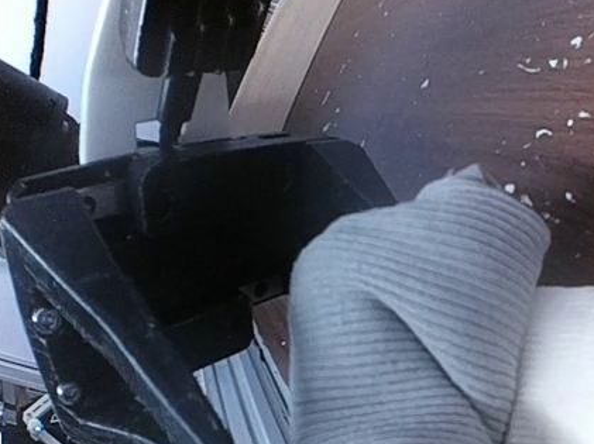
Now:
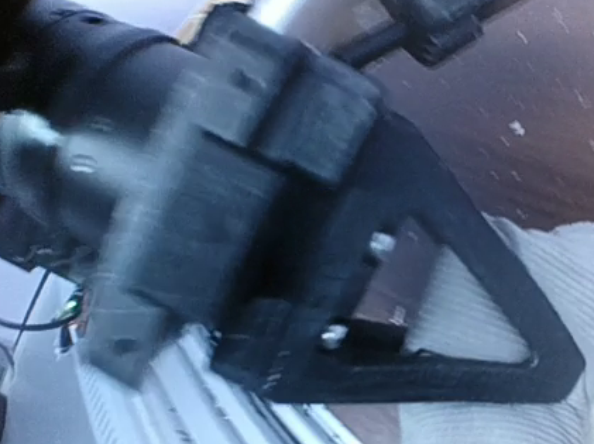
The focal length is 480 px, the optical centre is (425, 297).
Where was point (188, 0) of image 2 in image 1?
hidden
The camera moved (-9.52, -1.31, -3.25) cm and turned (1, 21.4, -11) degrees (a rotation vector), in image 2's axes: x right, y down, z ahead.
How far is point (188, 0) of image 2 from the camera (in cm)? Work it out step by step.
Match in image 1: hidden, so can't triangulate
Estimated depth: about 51.3 cm
